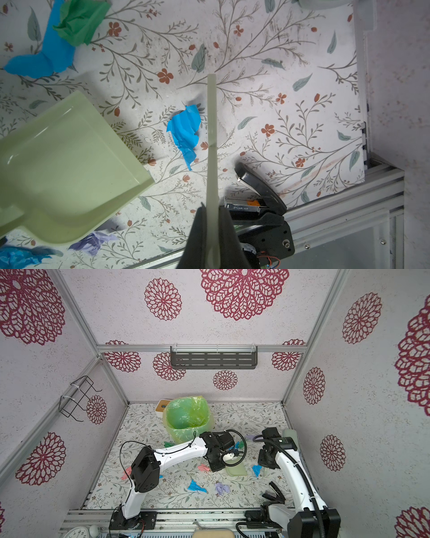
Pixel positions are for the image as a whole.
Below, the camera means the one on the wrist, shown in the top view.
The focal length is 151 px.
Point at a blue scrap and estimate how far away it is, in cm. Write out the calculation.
Location: (186, 130)
Opposite edges: (171, 134), (199, 138)
Size in pixels = √((199 - 171)² + (138 - 134)²) = 28 px
True size ≈ 3.8 cm
Depth = focal length · true size / size in pixels = 151 · 3.8 / 28 = 20.5 cm
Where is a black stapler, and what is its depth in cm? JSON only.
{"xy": [267, 192], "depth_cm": 21.7}
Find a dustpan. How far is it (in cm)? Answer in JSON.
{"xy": [65, 163], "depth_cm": 18.0}
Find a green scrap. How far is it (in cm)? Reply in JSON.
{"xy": [79, 20], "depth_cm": 17.0}
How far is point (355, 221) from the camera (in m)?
0.273
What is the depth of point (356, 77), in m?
0.217
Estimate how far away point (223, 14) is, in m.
0.187
